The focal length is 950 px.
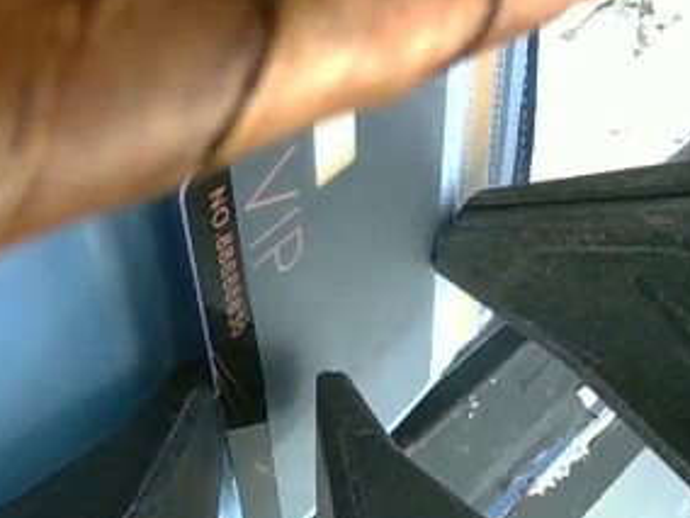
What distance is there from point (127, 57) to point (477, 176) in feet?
0.512

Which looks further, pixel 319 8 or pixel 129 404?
pixel 129 404

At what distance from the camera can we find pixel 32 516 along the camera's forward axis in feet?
0.278

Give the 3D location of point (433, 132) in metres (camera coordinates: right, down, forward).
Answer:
(0.014, -0.020, 0.155)

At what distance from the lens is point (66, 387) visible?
0.121 metres

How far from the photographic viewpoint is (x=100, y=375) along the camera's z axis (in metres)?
0.125

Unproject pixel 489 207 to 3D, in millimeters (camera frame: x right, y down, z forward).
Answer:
(24, -9, 163)

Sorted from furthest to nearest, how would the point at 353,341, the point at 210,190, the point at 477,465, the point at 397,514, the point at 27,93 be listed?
the point at 477,465 → the point at 353,341 → the point at 210,190 → the point at 397,514 → the point at 27,93

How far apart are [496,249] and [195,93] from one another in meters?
0.139

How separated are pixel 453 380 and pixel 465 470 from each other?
0.112 ft

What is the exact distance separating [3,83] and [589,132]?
8.38 inches

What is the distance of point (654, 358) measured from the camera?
0.154 m

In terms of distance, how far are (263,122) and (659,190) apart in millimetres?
130

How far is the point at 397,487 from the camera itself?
9.5 centimetres

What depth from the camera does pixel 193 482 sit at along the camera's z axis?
109 mm

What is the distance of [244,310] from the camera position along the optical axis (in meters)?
0.128

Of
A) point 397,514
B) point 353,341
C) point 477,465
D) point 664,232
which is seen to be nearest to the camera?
point 397,514

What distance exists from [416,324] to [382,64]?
15.3 cm

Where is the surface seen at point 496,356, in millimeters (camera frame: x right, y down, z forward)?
(40, 26, 252)

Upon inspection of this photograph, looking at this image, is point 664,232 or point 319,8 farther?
point 664,232

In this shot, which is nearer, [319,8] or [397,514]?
[319,8]

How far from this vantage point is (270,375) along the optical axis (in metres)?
0.141

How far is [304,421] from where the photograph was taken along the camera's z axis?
0.158m
